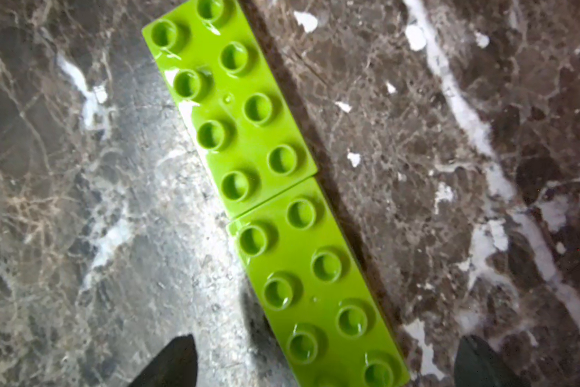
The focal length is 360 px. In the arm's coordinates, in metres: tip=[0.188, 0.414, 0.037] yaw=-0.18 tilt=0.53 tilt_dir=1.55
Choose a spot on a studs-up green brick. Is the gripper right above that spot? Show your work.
Studs-up green brick: pixel (328, 326)
Spot straight below the gripper: (322, 335)
Error right in the image ≈ 0.002 m
Error up in the image ≈ 0.001 m
Image right, in the arm's axes = (cos(yaw), sin(yaw)) = (cos(-0.18), sin(-0.18)) = (0.984, -0.179)
Image up, in the arm's axes = (-sin(yaw), cos(yaw)) = (0.179, 0.984)
Move = error right × image right + error up × image up = 0.002 × (0.984, -0.179) + 0.001 × (0.179, 0.984) = (0.002, 0.001) m
Goal = tip + move = (0.188, 0.414) + (0.002, 0.001) = (0.190, 0.415) m
Distance to move = √(0.002² + 0.001²) = 0.002 m
Lined up (within 0.02 m)? 0.002 < 0.02, so yes
